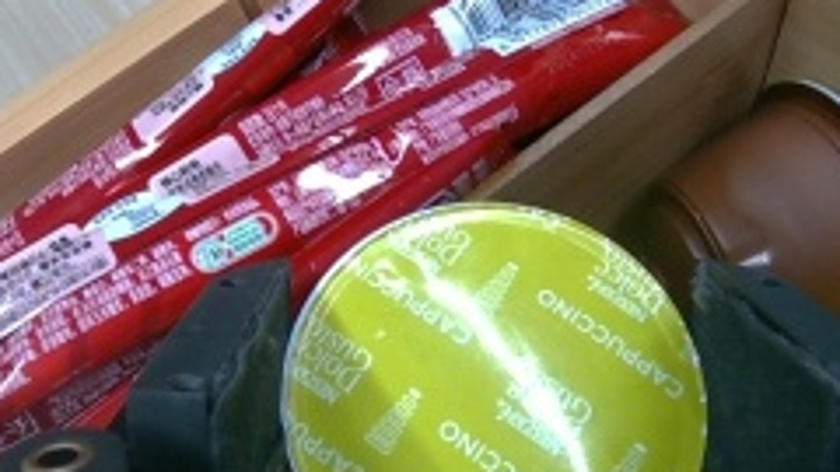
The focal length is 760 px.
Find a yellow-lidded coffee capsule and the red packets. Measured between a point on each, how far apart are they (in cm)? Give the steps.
Yellow-lidded coffee capsule: at (495, 403), depth ≈ 8.0 cm
Red packets: at (208, 194), depth ≈ 12.2 cm
Difference across the image ≈ 4.9 cm
Depth difference = 12.2 - 8.0 = 4.2 cm
Straight-line distance = √(difference across the image² + depth difference²) = √(4.9² + 4.2²) = 6.5 cm
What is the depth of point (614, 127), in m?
0.12
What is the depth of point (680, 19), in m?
0.14
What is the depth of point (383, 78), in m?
0.14
